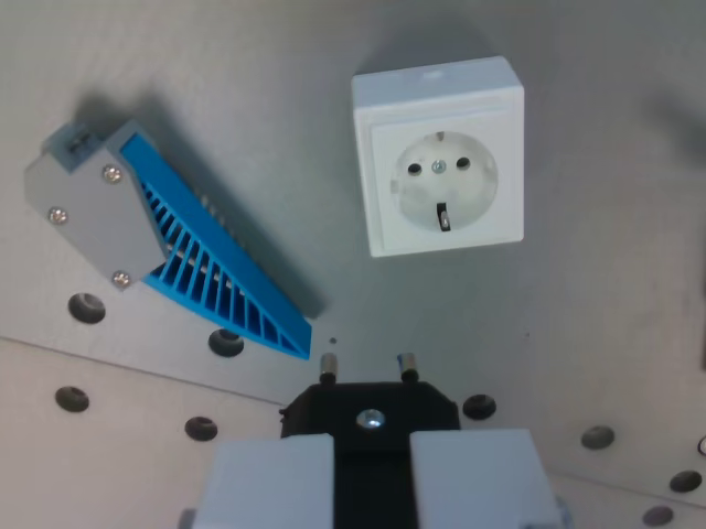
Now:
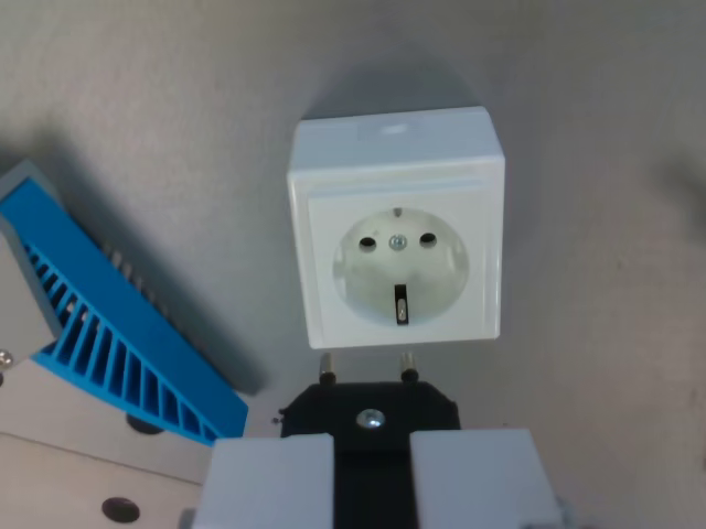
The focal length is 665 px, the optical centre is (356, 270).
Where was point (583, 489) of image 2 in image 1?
[597, 392]
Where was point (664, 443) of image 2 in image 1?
[665, 346]
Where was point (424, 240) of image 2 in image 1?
[459, 165]
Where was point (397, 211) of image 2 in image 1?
[440, 135]
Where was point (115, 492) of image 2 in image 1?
[197, 412]
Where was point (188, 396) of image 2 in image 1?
[268, 310]
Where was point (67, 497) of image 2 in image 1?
[156, 419]
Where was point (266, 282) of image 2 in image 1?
[326, 216]
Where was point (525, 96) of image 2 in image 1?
[536, 46]
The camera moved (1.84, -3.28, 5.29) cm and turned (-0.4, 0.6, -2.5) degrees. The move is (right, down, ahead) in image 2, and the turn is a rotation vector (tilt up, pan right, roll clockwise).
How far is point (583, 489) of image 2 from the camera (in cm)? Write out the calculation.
Match in image 1: (597, 392)
Lens distortion: small
Corrected for the turn = (597, 392) rotated by (0.4, -0.6, 2.5) degrees = (583, 397)
Parallax in y = 397 - 489 = -92 px
Pixels from centre = 397 - 270 = 127 px
Depth = (focal length · move down - pixels from centre · move ahead) / parallax = (665 · (-3.28) - 127 · 5.29) / (-92) = (-2181.2 - 671.83) / (-92) = -2853.03 / (-92) = 31.0 cm
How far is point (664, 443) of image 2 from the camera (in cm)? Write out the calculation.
Match in image 1: (665, 346)
Lens distortion: small
Corrected for the turn = (665, 346) rotated by (0.4, -0.6, 2.5) degrees = (653, 354)
Parallax in y = 354 - 443 = -89 px
Pixels from centre = 354 - 270 = 84 px
Depth = (focal length · move down - pixels from centre · move ahead) / parallax = (665 · (-3.28) - 84 · 5.29) / (-89) = (-2181.2 - 444.36) / (-89) = -2625.56 / (-89) = 29.5 cm
